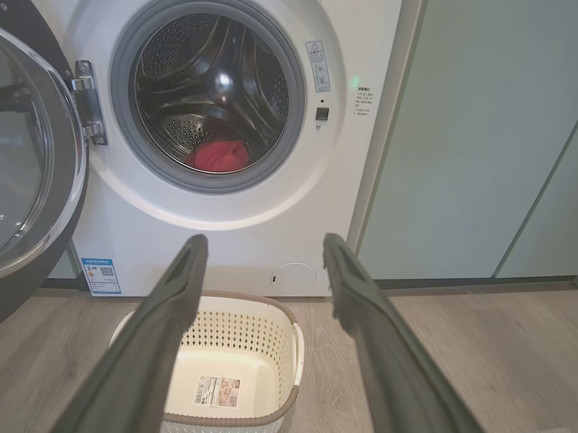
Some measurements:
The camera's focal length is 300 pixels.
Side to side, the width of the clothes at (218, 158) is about 6.6 centimeters.
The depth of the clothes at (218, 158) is 57.9 centimeters.
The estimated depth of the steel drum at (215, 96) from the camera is 52.3 centimeters.
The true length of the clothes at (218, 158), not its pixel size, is 11.2 centimeters.
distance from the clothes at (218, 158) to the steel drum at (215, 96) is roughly 11.6 centimeters
